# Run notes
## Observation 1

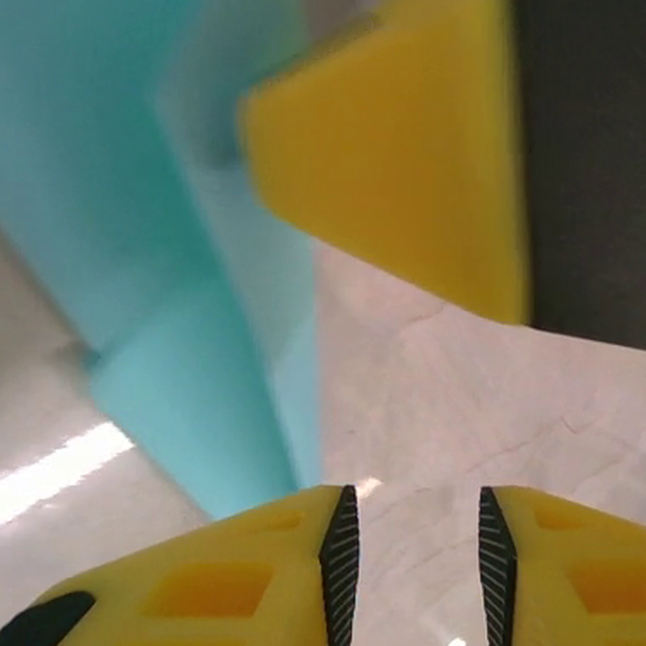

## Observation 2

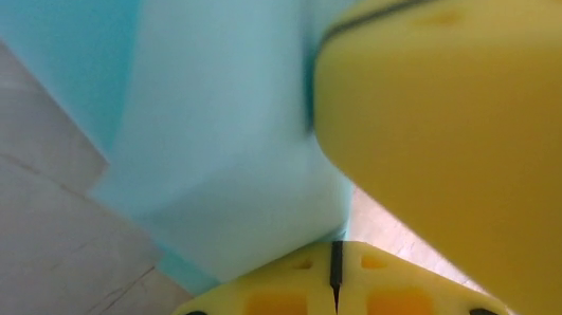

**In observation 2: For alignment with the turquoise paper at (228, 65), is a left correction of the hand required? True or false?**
True

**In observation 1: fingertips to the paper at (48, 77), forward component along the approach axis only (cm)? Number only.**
3.3

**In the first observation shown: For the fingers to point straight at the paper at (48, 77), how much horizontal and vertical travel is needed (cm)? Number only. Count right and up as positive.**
[-5.4, 5.4]

